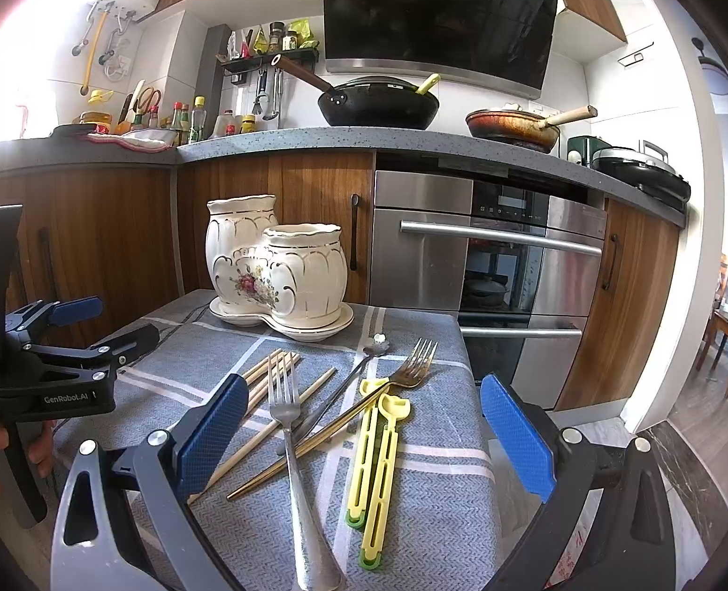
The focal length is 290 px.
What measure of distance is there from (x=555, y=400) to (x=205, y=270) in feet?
3.409

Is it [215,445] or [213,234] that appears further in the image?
[213,234]

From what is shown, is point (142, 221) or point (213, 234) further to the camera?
point (142, 221)

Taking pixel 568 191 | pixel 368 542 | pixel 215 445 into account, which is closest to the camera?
pixel 215 445

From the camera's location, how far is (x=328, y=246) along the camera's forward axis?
278 mm

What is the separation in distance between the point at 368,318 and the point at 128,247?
50.0 cm

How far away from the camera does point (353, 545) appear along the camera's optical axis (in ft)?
0.337

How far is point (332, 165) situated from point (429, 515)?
22.38 inches

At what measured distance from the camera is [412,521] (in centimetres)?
11.7

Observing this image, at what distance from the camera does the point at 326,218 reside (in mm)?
570

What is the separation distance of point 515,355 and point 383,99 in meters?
0.735

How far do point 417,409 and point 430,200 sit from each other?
17.58 inches

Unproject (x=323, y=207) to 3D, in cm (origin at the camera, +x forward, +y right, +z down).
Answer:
(56.2, -8.2, -17.8)

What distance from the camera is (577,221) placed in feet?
1.743

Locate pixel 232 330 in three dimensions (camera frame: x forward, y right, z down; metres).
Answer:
(0.321, -0.158, 0.042)

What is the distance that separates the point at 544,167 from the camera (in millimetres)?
478

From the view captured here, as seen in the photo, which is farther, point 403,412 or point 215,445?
point 403,412

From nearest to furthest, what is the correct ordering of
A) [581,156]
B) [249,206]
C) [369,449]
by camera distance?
[369,449] → [249,206] → [581,156]

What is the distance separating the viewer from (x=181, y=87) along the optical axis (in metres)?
0.758

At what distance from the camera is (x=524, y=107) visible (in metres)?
0.914

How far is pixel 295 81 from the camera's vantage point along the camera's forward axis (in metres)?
0.929

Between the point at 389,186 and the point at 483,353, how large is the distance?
44.4 centimetres

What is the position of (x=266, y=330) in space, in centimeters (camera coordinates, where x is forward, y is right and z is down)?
(32.9, -11.5, 4.2)
